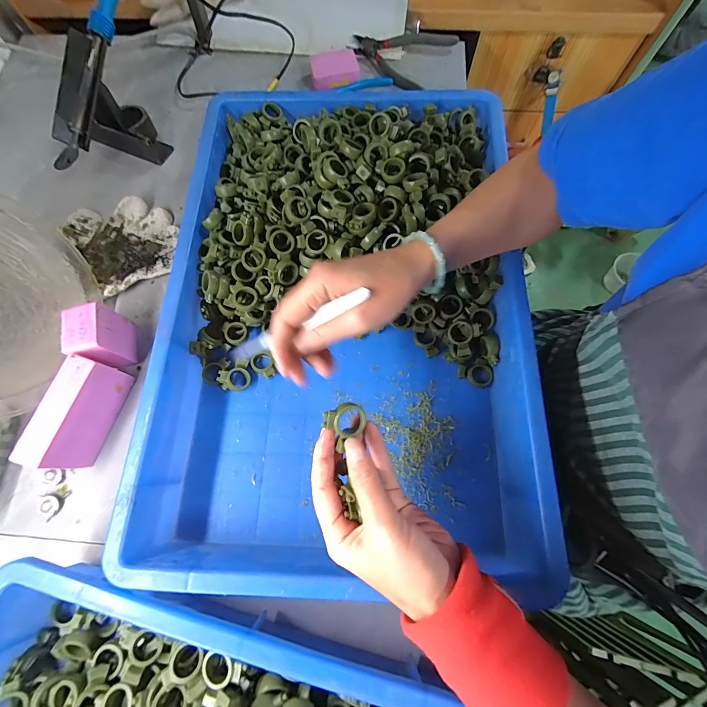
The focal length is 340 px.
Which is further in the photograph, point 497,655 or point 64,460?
point 64,460

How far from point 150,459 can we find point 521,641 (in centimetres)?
32.0

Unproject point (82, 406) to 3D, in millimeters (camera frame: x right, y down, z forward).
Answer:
(-278, 55, 348)

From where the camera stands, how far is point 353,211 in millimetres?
382

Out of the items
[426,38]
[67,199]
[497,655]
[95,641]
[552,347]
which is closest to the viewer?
[497,655]

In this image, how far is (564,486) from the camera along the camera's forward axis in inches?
14.36

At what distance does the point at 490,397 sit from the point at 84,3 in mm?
1002

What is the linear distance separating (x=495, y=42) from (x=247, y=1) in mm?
471

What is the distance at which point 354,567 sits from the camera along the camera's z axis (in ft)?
0.783

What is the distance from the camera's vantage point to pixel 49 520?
36.0 centimetres

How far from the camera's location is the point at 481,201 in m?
0.304

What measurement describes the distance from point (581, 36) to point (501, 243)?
64.1 centimetres

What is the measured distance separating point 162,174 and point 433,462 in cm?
56.2

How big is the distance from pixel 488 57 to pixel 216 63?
0.535m

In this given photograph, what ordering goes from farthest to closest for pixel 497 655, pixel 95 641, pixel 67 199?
pixel 67 199
pixel 95 641
pixel 497 655

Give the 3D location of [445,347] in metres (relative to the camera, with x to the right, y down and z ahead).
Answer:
(0.110, -0.007, 0.405)

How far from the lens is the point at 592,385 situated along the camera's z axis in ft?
1.113

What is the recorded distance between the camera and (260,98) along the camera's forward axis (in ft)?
1.465

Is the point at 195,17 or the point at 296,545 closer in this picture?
the point at 296,545

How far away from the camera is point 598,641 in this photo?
0.677m

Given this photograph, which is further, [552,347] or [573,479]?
[552,347]

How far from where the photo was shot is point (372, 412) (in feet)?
1.252

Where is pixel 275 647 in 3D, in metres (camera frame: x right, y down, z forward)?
(-0.059, 0.221, 0.255)
